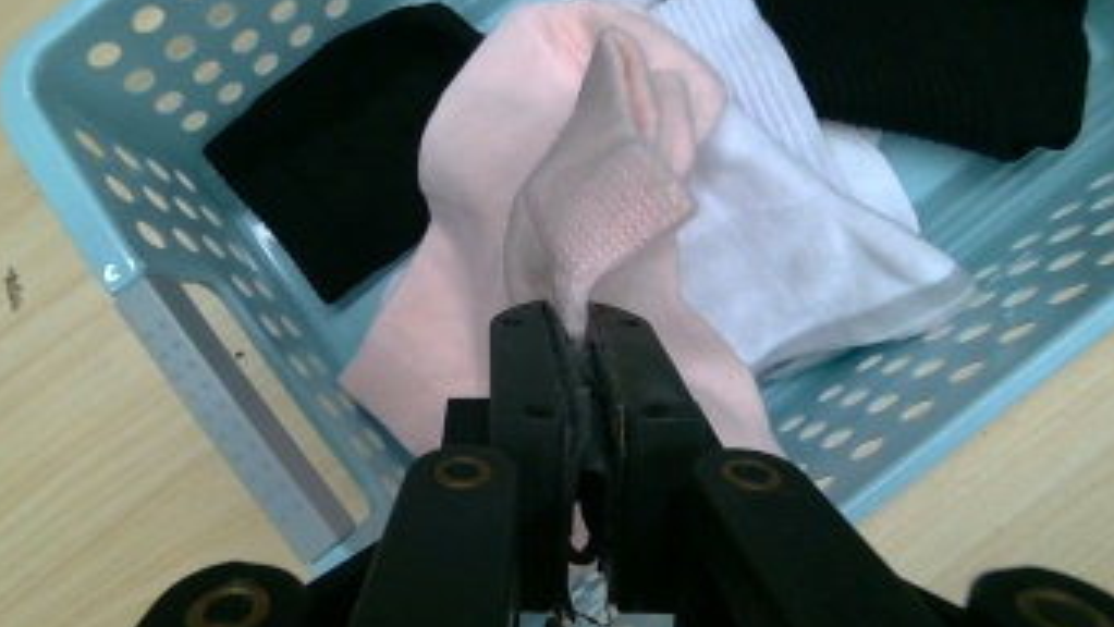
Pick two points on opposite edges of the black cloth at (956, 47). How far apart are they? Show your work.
Real size ≈ 9.7 cm
Edge pixels: (785, 47), (1086, 47)
Apparent size = 1086 - 785 = 301 px
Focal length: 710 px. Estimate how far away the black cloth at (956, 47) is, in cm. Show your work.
Depth = focal length * real size / apparent size = 710 * 9.7 / 301 = 22.9 cm
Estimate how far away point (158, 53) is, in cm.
19.9
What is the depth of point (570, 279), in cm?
12.1
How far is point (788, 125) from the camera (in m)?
0.215
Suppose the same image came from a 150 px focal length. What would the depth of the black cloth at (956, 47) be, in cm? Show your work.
Depth = focal length * real size / apparent size = 150 * 9.7 / 301 = 4.8 cm
